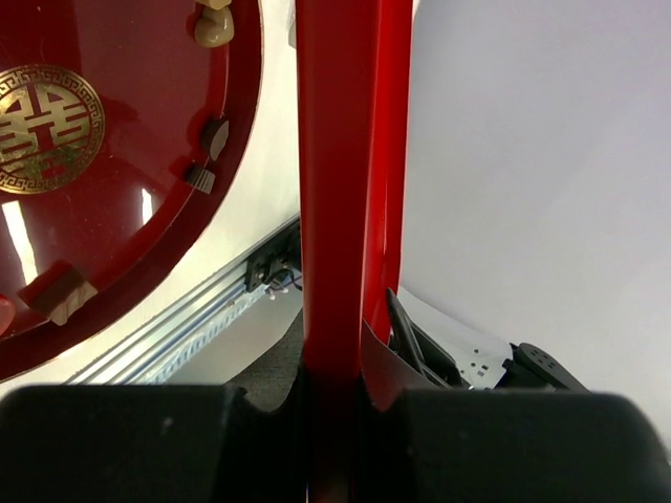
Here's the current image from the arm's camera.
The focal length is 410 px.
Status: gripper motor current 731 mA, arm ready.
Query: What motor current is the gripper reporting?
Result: 731 mA
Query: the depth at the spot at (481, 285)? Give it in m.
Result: 0.850 metres
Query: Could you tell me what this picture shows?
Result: A gripper's dark fingers are around a tall red object, with a round red tray holding small blocks to the left and some metal rail and black equipment in the background.
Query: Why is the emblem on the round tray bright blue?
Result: It isn't blue; it's gold.
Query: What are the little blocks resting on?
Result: They are on a round, dark red, glossy plate or tray.
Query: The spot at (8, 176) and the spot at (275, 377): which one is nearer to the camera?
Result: the spot at (275, 377)
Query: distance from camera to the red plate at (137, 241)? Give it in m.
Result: 0.319 metres
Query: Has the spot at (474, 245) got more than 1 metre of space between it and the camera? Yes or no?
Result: no
